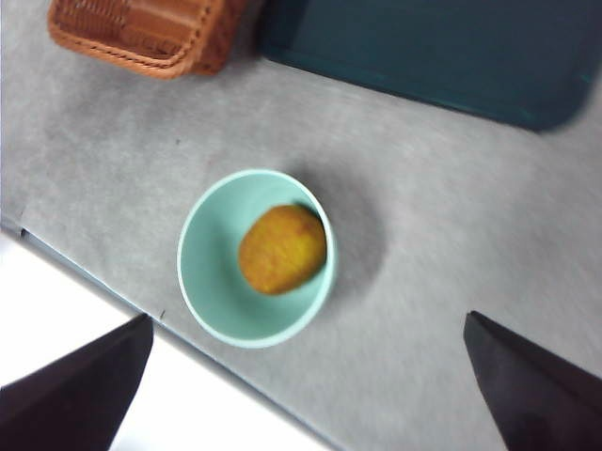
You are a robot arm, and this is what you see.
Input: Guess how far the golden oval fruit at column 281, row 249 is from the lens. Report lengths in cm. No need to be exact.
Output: Roughly 29 cm from the viewpoint.
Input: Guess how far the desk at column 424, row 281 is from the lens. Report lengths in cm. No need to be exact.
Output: Roughly 30 cm from the viewpoint.
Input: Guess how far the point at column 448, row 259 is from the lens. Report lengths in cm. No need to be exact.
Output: Roughly 29 cm from the viewpoint.
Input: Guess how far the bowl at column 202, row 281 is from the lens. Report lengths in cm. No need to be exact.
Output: Roughly 32 cm from the viewpoint.
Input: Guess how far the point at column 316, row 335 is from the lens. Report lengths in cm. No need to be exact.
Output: Roughly 32 cm from the viewpoint.
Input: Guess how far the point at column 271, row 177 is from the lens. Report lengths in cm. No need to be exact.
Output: Roughly 30 cm from the viewpoint.
